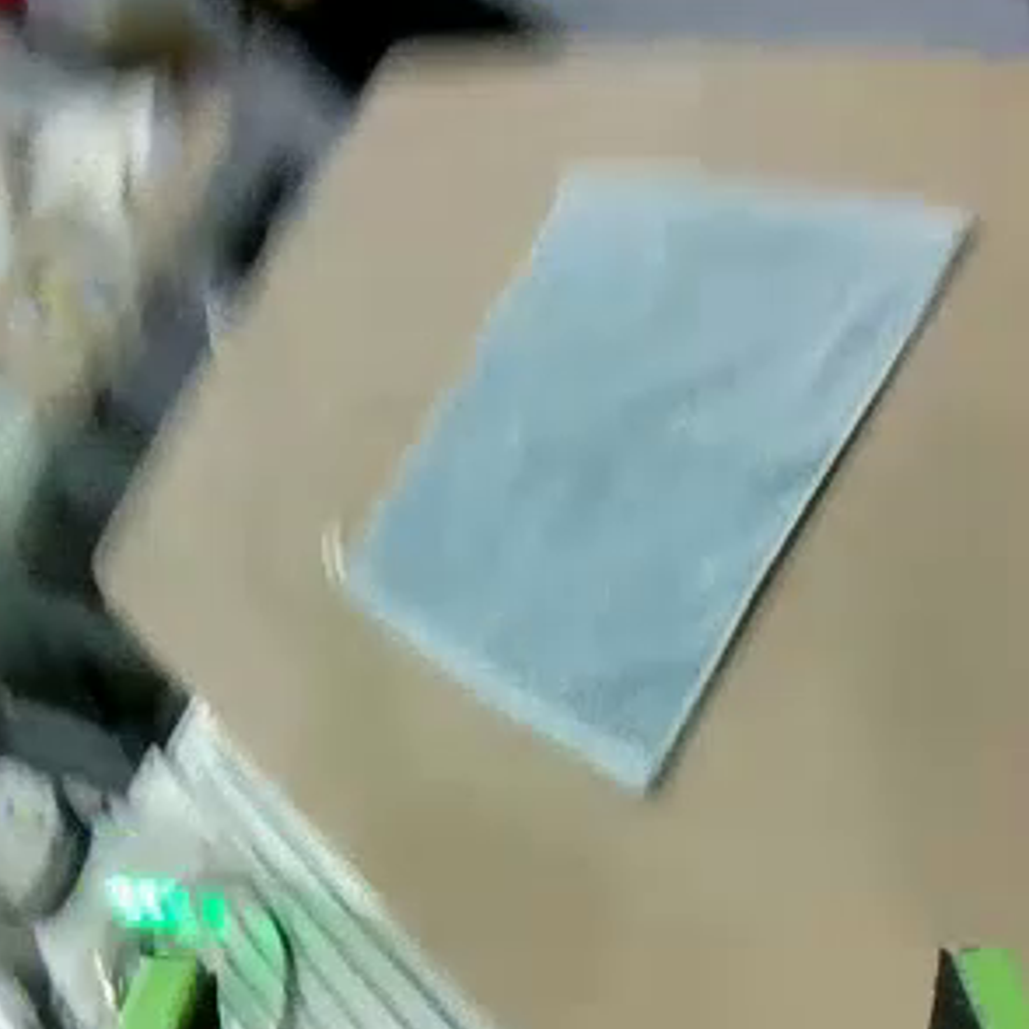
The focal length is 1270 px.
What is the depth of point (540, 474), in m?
0.764
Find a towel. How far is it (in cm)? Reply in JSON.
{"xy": [656, 442], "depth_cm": 70.3}
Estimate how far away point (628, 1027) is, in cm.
57.7
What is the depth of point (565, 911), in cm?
62.8
